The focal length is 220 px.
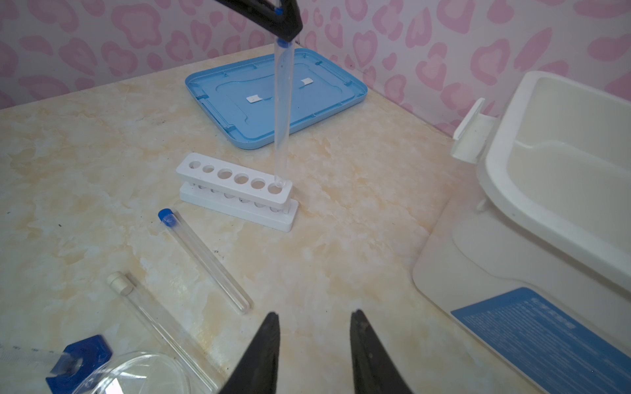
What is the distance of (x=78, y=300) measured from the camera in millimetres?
223

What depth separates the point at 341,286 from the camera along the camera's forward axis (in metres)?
0.258

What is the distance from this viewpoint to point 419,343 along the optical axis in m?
0.233

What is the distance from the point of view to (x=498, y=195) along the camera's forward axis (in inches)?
5.05

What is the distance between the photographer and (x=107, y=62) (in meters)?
0.481

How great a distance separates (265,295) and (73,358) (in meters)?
0.164

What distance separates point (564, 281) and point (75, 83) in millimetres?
785

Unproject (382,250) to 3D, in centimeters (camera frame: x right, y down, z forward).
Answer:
(9.0, 6.6, 29.1)

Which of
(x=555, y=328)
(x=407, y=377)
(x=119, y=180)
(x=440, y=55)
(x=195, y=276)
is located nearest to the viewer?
(x=555, y=328)

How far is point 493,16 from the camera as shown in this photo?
0.361 meters

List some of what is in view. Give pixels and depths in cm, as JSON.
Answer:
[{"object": "white rack", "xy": [239, 212], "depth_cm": 29.2}]

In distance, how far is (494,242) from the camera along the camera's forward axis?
154mm

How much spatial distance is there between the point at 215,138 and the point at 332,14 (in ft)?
1.457

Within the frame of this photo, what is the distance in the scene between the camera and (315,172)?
0.358 meters

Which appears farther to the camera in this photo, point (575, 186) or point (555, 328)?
point (575, 186)

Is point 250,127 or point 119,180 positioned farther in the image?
point 250,127

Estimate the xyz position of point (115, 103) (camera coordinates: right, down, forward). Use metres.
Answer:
(-0.363, -0.160, 0.404)

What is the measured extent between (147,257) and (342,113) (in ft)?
1.311
